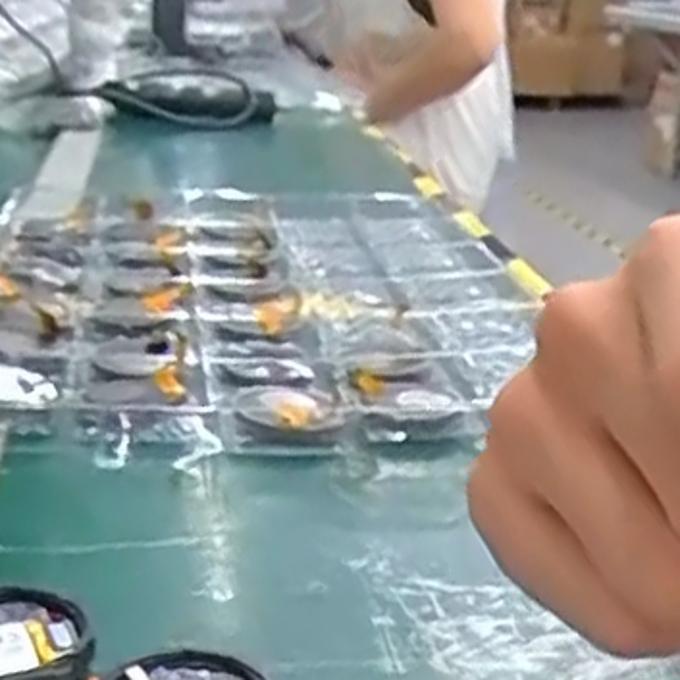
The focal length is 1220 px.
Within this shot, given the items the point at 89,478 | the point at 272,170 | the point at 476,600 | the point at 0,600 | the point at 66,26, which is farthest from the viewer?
the point at 66,26

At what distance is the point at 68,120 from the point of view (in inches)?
49.89

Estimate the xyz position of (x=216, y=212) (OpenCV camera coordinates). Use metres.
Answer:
(-0.084, -0.086, 0.830)

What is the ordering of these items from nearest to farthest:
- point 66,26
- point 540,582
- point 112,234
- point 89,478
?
point 540,582 → point 89,478 → point 112,234 → point 66,26

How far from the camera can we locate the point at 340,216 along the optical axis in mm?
855

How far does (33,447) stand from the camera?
0.462 m

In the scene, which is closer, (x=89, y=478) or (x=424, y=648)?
(x=424, y=648)

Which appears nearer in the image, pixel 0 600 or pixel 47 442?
pixel 0 600

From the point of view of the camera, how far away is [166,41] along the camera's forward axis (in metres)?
2.103

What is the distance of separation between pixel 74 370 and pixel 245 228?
29.8 centimetres

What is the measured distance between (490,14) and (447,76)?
0.445 ft

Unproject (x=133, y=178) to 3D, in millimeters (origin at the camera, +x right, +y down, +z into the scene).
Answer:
(-215, -168, 1274)

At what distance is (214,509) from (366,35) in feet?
5.274

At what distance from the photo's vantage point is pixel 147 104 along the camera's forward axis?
53.51 inches

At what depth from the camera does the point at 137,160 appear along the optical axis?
4.200ft

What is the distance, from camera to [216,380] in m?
0.538

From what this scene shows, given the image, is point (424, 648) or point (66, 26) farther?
point (66, 26)

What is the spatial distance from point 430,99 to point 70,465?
5.251 feet

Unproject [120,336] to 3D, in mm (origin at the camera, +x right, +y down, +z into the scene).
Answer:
(-107, -2, 591)

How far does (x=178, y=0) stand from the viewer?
79.77 inches

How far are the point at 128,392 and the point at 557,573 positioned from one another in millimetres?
314

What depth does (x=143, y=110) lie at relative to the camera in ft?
4.432
